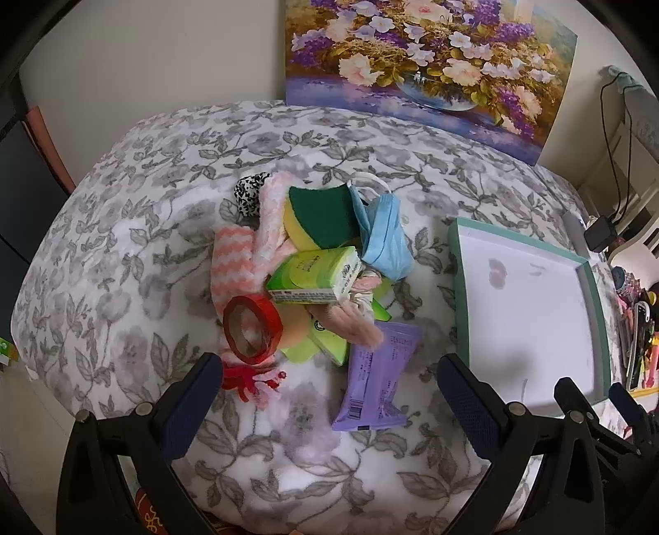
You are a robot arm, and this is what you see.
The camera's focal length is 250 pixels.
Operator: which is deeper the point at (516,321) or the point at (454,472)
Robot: The point at (516,321) is further.
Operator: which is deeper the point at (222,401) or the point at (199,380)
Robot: The point at (222,401) is further.
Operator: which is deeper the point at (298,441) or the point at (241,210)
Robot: The point at (241,210) is further.
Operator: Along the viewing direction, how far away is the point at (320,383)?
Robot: About 212 mm from the camera.
